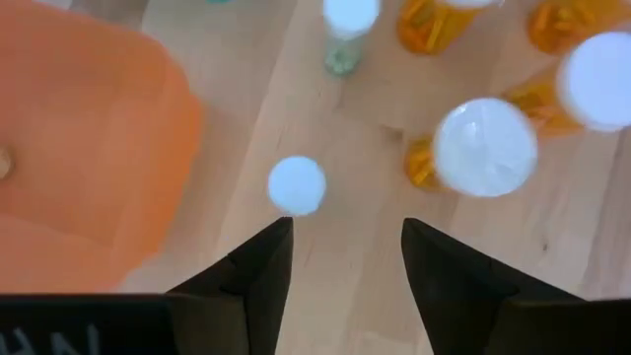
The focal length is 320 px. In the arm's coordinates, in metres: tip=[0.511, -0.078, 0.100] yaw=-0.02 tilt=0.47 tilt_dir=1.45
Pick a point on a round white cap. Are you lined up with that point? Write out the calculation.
Round white cap: pixel (297, 181)
Going straight down, the gripper lands at: (327, 228)
Gap right in the picture ≈ -0.018 m
Gap up in the picture ≈ 0.023 m
Picture right, in the arm's axes = (cos(yaw), sin(yaw)) = (cos(-0.02), sin(-0.02)) = (1.000, -0.020)
Picture up, in the arm's axes = (-sin(yaw), cos(yaw)) = (0.020, 1.000)
Move = gap right × picture right + gap up × picture up = -0.018 × (1.000, -0.020) + 0.023 × (0.020, 1.000) = (-0.018, 0.023) m
New position = tip + move = (0.511, -0.078) + (-0.018, 0.023) = (0.493, -0.055) m
Distance to move = √((-0.018)² + 0.023²) = 0.029 m
Lined up (within 0.02 m)? 0.029 ≥ 0.02, so no
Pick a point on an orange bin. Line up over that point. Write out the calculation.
Orange bin: pixel (102, 109)
Going straight down, the gripper lands at: (327, 228)
Gap right in the picture ≈ -0.148 m
Gap up in the picture ≈ 0.076 m
Picture right, in the arm's axes = (cos(yaw), sin(yaw)) = (cos(-0.02), sin(-0.02)) = (1.000, -0.020)
Picture up, in the arm's axes = (-sin(yaw), cos(yaw)) = (0.020, 1.000)
Move = gap right × picture right + gap up × picture up = -0.148 × (1.000, -0.020) + 0.076 × (0.020, 1.000) = (-0.146, 0.079) m
New position = tip + move = (0.511, -0.078) + (-0.146, 0.079) = (0.365, 0.001) m
Distance to move = √((-0.146)² + 0.079²) = 0.166 m
Lined up already (within 0.02 m)? 0.166 ≥ 0.02, so no
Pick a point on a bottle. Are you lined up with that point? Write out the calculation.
Bottle: pixel (573, 99)
Going straight down, the gripper lands at: (327, 228)
Gap right in the picture ≈ 0.112 m
Gap up in the picture ≈ 0.061 m
Picture right, in the arm's axes = (cos(yaw), sin(yaw)) = (cos(-0.02), sin(-0.02)) = (1.000, -0.020)
Picture up, in the arm's axes = (-sin(yaw), cos(yaw)) = (0.020, 1.000)
Move = gap right × picture right + gap up × picture up = 0.112 × (1.000, -0.020) + 0.061 × (0.020, 1.000) = (0.113, 0.059) m
New position = tip + move = (0.511, -0.078) + (0.113, 0.059) = (0.624, -0.019) m
Distance to move = √(0.113² + 0.059²) = 0.127 m
Lined up (within 0.02 m)? 0.127 ≥ 0.02, so no
